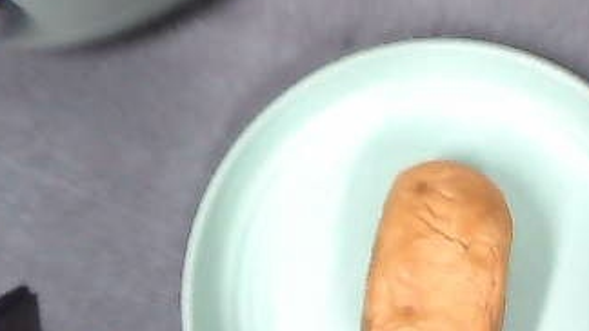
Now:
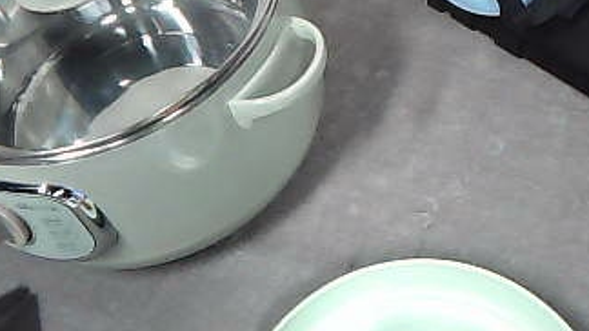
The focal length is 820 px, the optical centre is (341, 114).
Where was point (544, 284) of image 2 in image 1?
out of view
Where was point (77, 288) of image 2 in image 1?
out of view
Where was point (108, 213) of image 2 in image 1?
out of view
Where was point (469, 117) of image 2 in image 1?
out of view
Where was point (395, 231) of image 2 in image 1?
out of view
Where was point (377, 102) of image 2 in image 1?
out of view
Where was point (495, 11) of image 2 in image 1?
out of view
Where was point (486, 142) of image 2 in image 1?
out of view
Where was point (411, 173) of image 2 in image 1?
out of view
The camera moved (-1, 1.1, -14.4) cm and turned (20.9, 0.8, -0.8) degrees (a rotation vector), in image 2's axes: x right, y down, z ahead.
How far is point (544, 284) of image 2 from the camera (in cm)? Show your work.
In image 1: out of view, so can't triangulate
Estimated depth ~ 48.3 cm
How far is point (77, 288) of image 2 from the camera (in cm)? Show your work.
In image 1: out of view, so can't triangulate
Estimated depth ~ 54.1 cm
